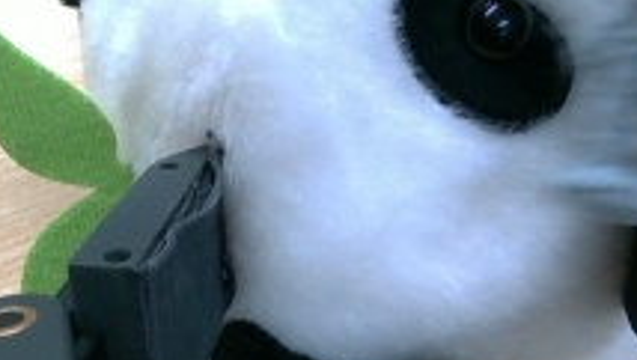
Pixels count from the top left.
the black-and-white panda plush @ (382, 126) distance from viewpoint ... 7.9 centimetres
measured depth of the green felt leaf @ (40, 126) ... 12.4 centimetres
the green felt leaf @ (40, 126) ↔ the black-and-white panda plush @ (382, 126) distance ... 7.4 centimetres
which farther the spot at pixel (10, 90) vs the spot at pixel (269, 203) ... The spot at pixel (10, 90)
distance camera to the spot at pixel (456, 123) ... 7.8 centimetres
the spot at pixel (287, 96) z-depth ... 8.2 centimetres
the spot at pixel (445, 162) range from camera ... 7.9 centimetres
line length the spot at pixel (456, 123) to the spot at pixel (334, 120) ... 1.5 centimetres
